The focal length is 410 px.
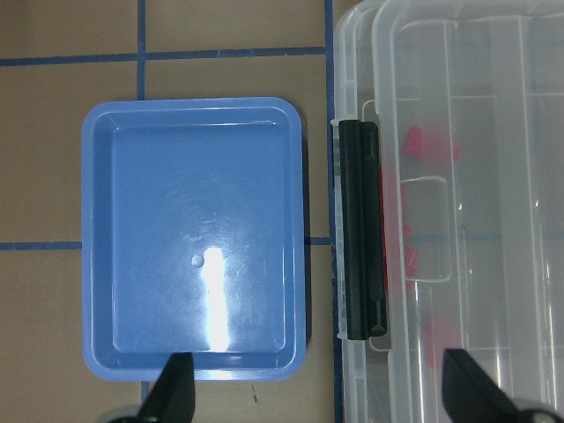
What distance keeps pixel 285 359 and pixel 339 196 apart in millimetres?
246

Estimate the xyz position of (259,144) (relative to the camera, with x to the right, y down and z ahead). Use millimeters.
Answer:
(-37, -82, 515)

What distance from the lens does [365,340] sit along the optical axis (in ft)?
1.165

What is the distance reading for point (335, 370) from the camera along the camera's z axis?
517 millimetres

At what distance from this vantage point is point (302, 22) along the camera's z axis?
0.516 meters

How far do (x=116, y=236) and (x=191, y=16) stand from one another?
29.4 centimetres

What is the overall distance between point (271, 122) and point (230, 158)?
0.068 meters

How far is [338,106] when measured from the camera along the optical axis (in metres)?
0.354

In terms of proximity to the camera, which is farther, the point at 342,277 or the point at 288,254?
the point at 288,254

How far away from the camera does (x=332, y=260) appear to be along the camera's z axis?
0.481 meters

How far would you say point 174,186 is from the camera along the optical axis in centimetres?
51.9

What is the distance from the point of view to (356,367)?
33.4cm

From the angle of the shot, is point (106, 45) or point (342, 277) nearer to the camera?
point (342, 277)

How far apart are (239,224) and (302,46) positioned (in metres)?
0.237

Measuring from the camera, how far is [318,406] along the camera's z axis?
0.518m

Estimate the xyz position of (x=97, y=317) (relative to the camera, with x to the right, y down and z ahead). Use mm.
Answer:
(-234, 131, 502)

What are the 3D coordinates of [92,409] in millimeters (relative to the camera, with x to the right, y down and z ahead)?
(-254, 257, 530)

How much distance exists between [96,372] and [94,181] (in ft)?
0.750

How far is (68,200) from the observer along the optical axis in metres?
0.526

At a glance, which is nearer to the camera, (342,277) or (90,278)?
(342,277)

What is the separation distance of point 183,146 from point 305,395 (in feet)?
1.141
